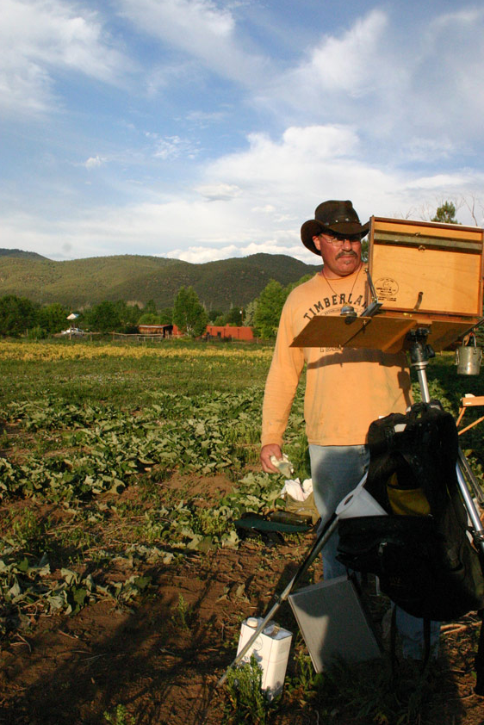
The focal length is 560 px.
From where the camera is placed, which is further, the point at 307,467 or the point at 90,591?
the point at 307,467

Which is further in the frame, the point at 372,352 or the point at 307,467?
the point at 307,467

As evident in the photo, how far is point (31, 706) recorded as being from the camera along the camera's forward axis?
8.38 ft

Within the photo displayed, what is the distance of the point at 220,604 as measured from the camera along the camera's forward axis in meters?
3.60

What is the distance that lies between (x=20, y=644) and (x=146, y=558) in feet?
4.19

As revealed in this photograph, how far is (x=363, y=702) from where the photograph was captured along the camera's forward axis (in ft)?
7.81

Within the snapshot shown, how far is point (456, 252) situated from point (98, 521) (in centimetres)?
415

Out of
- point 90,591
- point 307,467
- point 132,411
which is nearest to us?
point 90,591

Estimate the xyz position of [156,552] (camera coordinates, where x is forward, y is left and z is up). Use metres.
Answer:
(4.27, 0.65, -1.45)

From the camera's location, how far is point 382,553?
1939 mm

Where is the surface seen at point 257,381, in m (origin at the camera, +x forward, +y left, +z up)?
(21.29, -0.61, -0.70)

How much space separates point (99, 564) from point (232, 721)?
212cm

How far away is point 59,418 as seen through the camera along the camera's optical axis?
10.6 metres

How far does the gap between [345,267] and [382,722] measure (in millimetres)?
2075

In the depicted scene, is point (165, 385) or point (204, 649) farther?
point (165, 385)

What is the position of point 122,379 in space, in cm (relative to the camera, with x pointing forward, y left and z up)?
(2086, 443, -62)

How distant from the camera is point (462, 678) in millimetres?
2663

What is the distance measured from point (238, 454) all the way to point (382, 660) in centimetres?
529

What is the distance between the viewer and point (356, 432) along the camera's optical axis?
283 cm

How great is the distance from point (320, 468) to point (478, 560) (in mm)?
1028

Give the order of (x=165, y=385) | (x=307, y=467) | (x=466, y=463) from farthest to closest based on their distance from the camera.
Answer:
(x=165, y=385)
(x=307, y=467)
(x=466, y=463)

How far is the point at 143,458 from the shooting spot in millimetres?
7221

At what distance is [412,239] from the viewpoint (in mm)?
2198
